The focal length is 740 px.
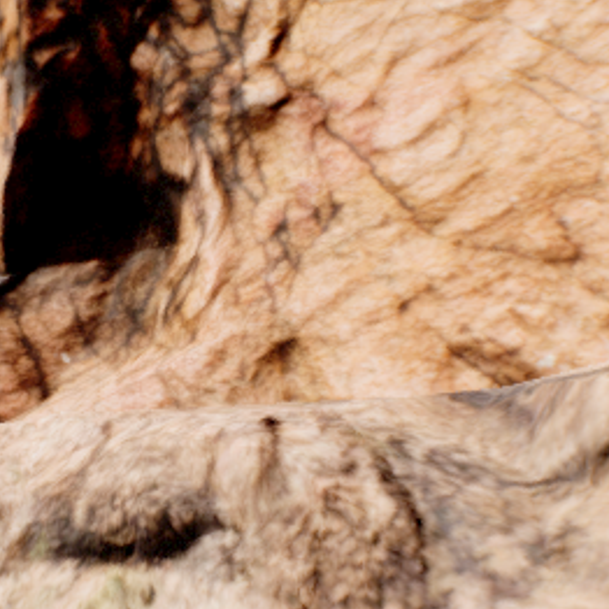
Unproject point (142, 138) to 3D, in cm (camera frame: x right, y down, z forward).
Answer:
(-273, -273, 1228)

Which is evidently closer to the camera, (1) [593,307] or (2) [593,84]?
(1) [593,307]

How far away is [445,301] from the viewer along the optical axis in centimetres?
859

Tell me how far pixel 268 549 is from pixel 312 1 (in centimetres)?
1152

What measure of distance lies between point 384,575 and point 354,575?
11 cm

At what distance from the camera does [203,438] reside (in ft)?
11.3

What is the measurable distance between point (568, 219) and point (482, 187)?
1.07 metres

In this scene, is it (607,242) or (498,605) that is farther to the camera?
(607,242)

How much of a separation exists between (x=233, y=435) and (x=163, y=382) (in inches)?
223

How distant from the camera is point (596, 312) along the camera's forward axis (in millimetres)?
8099

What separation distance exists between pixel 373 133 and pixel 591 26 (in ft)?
9.59

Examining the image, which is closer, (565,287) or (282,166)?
(565,287)

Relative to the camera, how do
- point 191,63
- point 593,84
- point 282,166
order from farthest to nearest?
point 191,63, point 282,166, point 593,84

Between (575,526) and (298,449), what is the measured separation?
1.05 meters

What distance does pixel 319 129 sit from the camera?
1104cm

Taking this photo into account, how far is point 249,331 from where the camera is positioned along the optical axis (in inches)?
366

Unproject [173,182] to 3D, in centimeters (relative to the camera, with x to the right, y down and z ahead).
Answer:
(-222, -199, 1226)

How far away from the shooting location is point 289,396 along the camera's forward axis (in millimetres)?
8487

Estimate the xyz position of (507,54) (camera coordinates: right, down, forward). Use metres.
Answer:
(2.53, -3.24, 10.86)

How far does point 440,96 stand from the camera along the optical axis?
10645 mm

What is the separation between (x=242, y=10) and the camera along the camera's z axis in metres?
12.9

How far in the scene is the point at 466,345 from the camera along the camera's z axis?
8181 mm

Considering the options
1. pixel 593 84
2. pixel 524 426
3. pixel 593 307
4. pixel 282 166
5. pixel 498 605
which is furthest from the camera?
pixel 282 166
